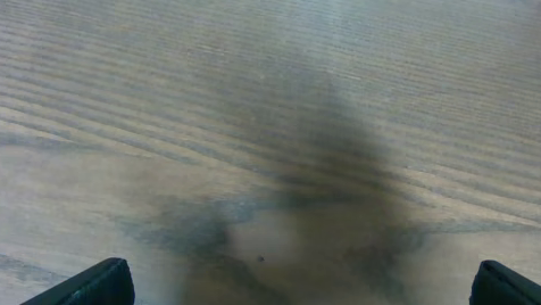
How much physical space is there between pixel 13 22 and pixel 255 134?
0.574 ft

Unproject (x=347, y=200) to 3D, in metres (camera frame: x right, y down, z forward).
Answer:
(0.042, 0.026, 0.199)

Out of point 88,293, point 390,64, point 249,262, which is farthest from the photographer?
point 390,64

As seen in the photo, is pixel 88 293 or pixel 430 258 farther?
pixel 430 258

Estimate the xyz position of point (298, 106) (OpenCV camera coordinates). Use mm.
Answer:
(17, -28, 223)

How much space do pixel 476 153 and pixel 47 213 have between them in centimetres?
23.9

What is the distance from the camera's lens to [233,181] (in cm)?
20.3

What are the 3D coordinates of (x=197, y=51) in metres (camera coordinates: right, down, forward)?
(-0.046, -0.064, 0.239)

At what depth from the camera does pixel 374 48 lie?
0.243m

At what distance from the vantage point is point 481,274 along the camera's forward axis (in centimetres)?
8.9

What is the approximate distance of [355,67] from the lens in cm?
23.6

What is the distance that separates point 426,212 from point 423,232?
0.012m

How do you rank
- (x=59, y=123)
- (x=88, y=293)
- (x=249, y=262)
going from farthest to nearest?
(x=59, y=123) > (x=249, y=262) > (x=88, y=293)

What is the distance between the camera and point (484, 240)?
7.48 inches

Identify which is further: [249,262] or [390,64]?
[390,64]

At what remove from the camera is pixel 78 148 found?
211 millimetres

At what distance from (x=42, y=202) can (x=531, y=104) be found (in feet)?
0.964

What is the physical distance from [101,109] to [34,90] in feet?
0.139

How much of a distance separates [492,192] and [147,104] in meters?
0.207

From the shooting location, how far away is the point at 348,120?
0.220m

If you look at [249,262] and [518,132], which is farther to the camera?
[518,132]

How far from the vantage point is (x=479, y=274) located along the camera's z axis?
9.0cm

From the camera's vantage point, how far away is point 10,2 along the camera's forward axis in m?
0.254
